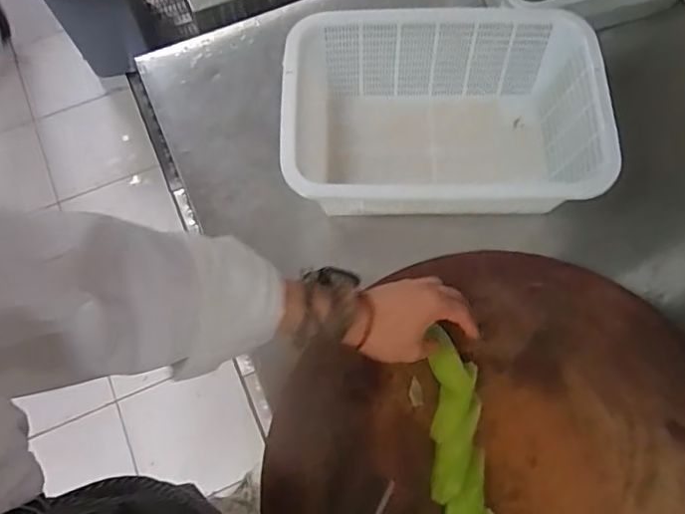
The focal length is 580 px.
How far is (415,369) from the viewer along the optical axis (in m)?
0.59

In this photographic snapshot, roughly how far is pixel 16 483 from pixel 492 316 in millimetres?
456

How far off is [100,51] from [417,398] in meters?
1.54

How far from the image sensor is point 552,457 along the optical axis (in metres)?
0.57

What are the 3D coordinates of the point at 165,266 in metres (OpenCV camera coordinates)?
(-0.128, 0.007, 0.419)

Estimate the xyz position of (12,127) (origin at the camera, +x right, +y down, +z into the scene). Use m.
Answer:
(-1.028, -0.405, 1.816)

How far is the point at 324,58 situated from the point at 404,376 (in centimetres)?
43.2

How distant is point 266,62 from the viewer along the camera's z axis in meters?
0.84

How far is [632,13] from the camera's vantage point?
2.776ft

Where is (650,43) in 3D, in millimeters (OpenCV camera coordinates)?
(458, -317, 854)

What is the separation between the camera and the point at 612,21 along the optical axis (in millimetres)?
855

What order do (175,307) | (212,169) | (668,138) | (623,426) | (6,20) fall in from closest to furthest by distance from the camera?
(175,307) < (623,426) < (212,169) < (668,138) < (6,20)

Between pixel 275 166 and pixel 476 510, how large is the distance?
47.2cm

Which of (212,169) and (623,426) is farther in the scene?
(212,169)

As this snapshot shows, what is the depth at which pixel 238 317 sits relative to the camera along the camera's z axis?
1.486 feet

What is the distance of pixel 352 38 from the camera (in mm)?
745

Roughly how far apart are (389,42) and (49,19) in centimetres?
149.7

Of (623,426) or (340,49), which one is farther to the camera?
(340,49)

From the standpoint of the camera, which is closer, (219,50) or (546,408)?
(546,408)

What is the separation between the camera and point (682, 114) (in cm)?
85.2

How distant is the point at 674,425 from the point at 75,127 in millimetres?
1793

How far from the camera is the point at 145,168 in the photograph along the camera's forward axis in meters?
1.72

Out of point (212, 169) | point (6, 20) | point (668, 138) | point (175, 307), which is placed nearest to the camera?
point (175, 307)
